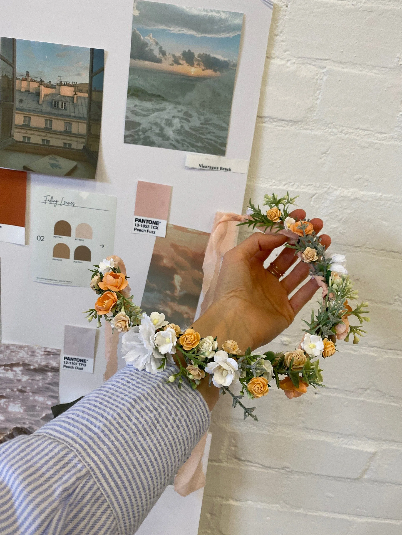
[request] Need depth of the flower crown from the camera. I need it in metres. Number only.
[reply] 0.461
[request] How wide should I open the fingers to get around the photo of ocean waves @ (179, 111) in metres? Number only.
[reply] 0.110
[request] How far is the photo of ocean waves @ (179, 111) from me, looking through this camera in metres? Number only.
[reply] 0.562
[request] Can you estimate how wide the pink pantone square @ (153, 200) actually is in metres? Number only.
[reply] 0.047
